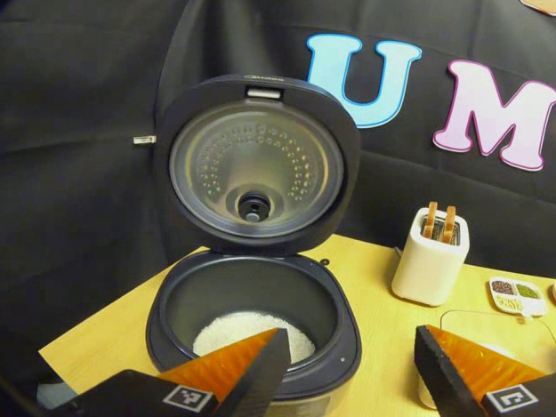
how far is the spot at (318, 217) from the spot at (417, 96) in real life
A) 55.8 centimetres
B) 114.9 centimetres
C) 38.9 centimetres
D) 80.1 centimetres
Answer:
A
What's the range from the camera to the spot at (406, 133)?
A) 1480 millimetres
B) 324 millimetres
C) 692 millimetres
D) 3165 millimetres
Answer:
C
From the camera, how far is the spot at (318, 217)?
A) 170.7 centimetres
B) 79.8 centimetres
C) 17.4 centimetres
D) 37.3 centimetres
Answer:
D
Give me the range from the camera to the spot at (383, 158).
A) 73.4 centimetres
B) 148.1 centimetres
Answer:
A
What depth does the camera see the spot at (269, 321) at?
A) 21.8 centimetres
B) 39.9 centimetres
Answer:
B
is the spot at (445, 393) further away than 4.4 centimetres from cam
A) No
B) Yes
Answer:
B
